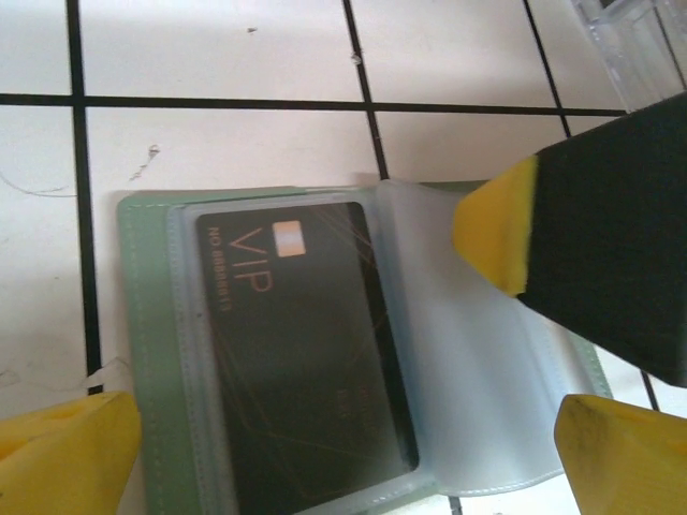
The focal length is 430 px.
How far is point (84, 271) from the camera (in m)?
0.120
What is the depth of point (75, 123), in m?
0.129
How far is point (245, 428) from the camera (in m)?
0.115
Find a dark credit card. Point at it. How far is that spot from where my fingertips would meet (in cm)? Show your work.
Where the fingertips would meet: pixel (347, 414), depth ~ 9.4 cm
Dark credit card: pixel (318, 415), depth ~ 12.1 cm
Ahead = object depth - fingertip depth = 12.1 - 9.4 = 2.7 cm
Right of the fingertips ~ -0.8 cm
Down from the fingertips ~ 1.0 cm
Distance = sqrt(ahead**2 + right**2 + down**2) = sqrt(2.7**2 + (-0.8)**2 + 1.0**2) = 3.0 cm
